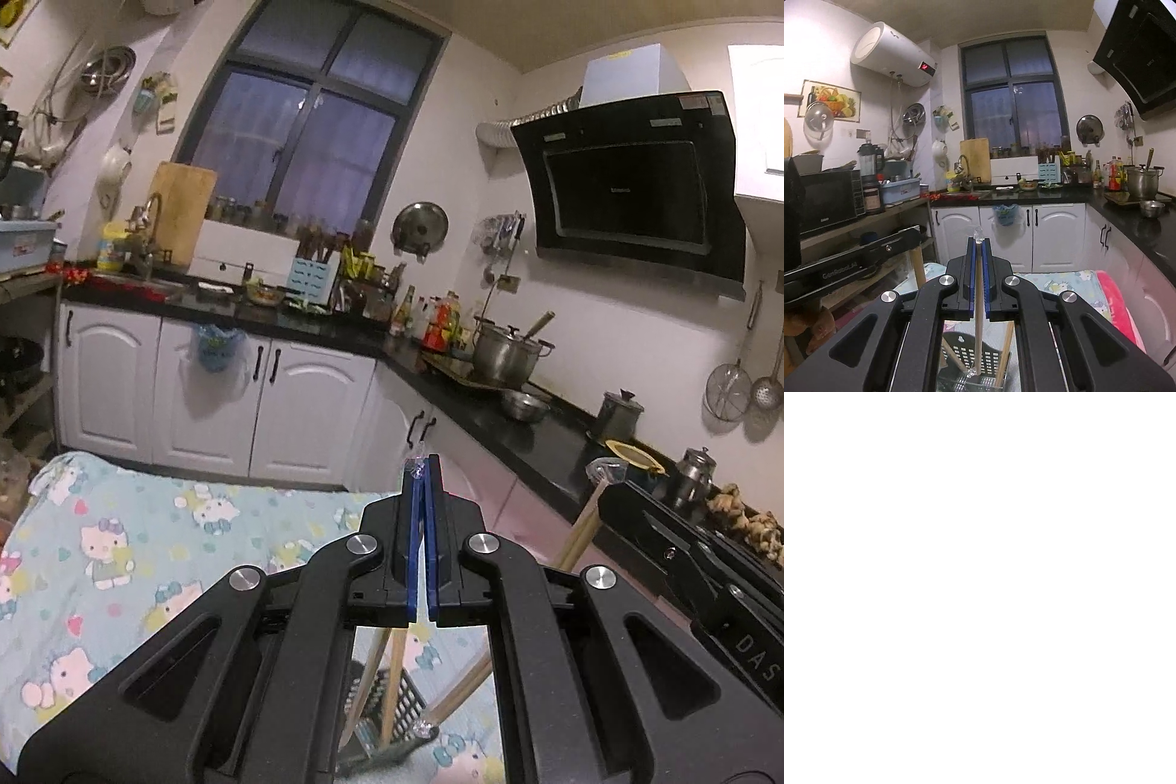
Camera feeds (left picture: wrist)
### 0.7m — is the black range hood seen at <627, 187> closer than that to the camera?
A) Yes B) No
B

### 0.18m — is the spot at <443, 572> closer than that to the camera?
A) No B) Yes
B

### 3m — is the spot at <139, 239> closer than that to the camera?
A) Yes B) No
A

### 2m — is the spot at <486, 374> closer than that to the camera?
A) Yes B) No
A

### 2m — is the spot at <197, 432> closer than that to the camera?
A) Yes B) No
A

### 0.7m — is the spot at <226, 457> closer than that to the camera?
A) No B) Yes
A

